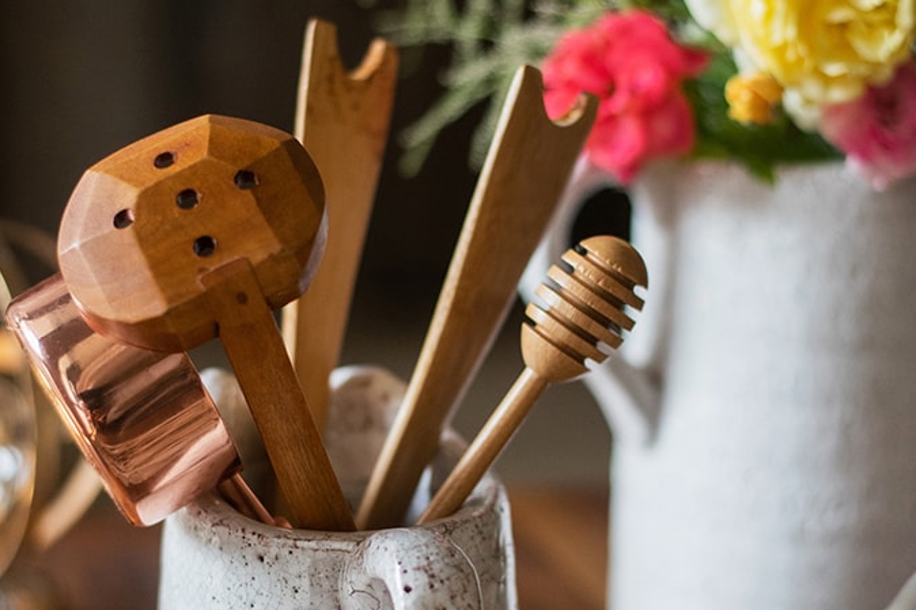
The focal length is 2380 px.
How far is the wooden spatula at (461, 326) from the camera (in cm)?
73.6
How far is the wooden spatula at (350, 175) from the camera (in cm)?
76.3
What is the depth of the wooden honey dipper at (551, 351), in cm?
67.6
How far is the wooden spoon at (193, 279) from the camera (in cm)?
64.0
